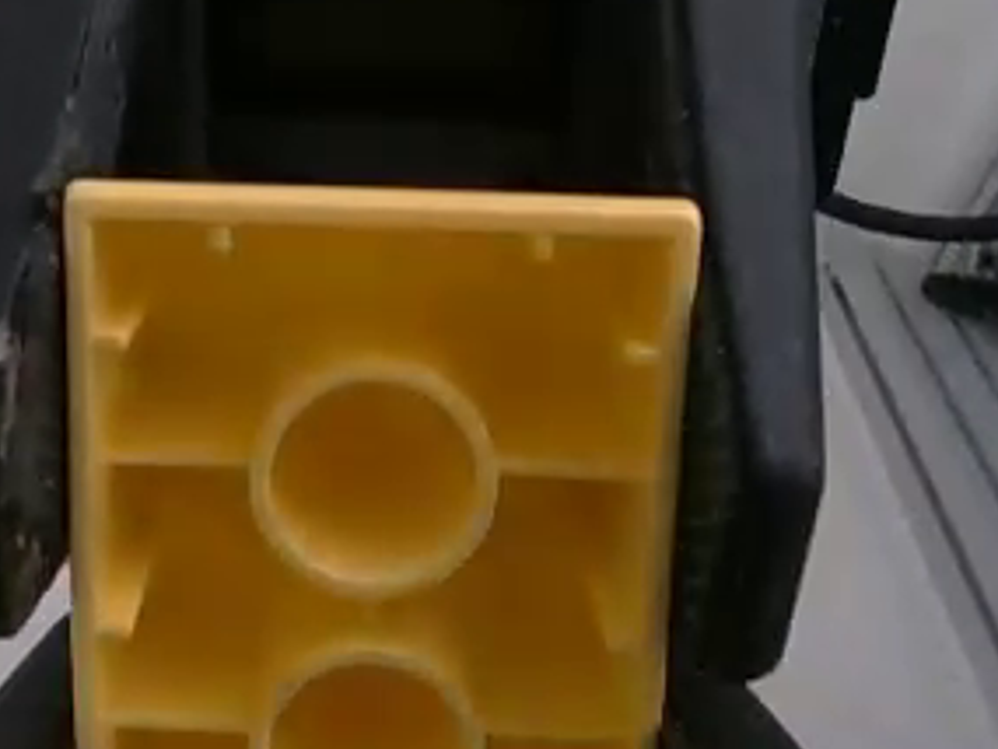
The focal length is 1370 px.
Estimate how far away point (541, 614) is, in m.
0.07
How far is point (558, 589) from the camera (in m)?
0.07
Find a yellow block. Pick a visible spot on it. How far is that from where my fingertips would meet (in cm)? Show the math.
Where the fingertips would meet: at (362, 680), depth ≈ 9.5 cm
Yellow block: at (376, 414), depth ≈ 7.2 cm
Forward = object depth - fingertip depth = 7.2 - 9.5 = -2.3 cm
Right of the fingertips ≈ 0.1 cm
Down from the fingertips ≈ -2.2 cm
Distance = √(forward² + right² + down²) = √((-2.3)² + 0.1² + (-2.2)²) = 3.2 cm
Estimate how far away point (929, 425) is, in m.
0.71
